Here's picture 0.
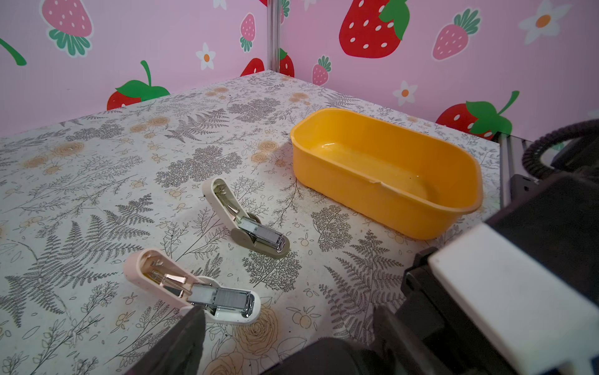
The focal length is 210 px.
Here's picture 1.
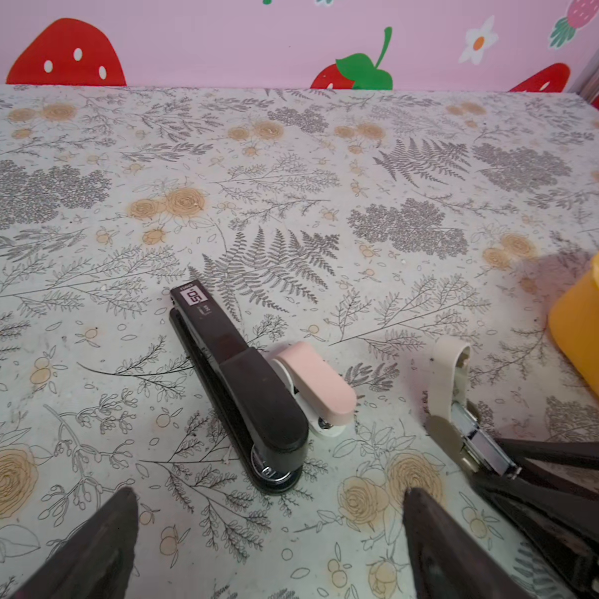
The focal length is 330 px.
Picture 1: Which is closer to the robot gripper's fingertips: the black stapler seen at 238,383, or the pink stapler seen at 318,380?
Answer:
black stapler
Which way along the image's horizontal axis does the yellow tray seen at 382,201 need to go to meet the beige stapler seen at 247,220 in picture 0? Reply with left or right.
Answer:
left
